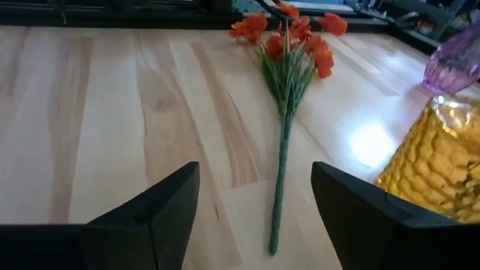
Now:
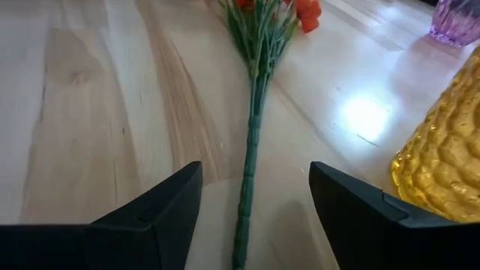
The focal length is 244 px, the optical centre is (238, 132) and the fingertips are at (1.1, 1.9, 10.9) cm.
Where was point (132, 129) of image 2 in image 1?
[203, 143]
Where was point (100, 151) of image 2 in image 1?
[185, 156]
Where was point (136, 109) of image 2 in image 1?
[203, 130]
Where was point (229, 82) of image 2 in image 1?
[265, 115]
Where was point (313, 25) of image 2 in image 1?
[326, 73]
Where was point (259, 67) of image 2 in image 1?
[287, 106]
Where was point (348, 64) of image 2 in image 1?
[353, 105]
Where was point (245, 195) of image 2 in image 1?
[279, 190]
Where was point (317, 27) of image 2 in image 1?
[330, 75]
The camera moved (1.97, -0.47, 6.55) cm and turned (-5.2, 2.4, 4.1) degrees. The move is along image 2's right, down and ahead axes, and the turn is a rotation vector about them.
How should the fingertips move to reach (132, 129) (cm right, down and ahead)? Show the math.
In image 1: (203, 143)
Lens distortion: small
Corrected for the turn = (203, 143) rotated by (5.2, -2.4, -4.1) degrees = (193, 124)
Shift in x = 193 − 132 = 61 px
Pixels from centre = 193 − 238 = -45 px
Depth = (focal length × move right − pixels from centre × move ahead) / shift = (244 × 1.97 − (-45) × 6.55) / 61 = (480.68 − (-294.75)) / 61 = 775.43 / 61 = 12.7 cm
Right of the camera = (x − centre x) × depth / focal length = (132 − 238) × 12.7 / 244 = -5.5 cm
Down from the camera = (y − centre y) × depth / focal length = (129 − 132) × 12.7 / 244 = -0.2 cm
Offset = (right, down, depth) − fingertips = (-5.5, -0.2, 12.7) − (1.1, 1.9, 10.9) = (-6.6, -2.1, 1.8) cm
If I closed now, would that point be between the fingertips? no
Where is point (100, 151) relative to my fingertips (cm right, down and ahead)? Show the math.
In image 1: (185, 156)
Lens distortion: small
Corrected for the turn = (185, 156) rotated by (5.2, -2.4, -4.1) degrees = (176, 138)
Shift in x = 176 − 100 = 76 px
Pixels from centre = 176 − 238 = -62 px
Depth = (focal length × move right − pixels from centre × move ahead) / shift = (244 × 1.97 − (-62) × 6.55) / 76 = (480.68 − (-406.1)) / 76 = 886.78 / 76 = 11.7 cm
Right of the camera = (x − centre x) × depth / focal length = (100 − 238) × 11.7 / 244 = -6.6 cm
Down from the camera = (y − centre y) × depth / focal length = (151 − 132) × 11.7 / 244 = 0.9 cm
Offset = (right, down, depth) − fingertips = (-6.6, 0.9, 11.7) − (1.1, 1.9, 10.9) = (-7.7, -1.0, 0.8) cm
If I closed now, would that point be between the fingertips? no
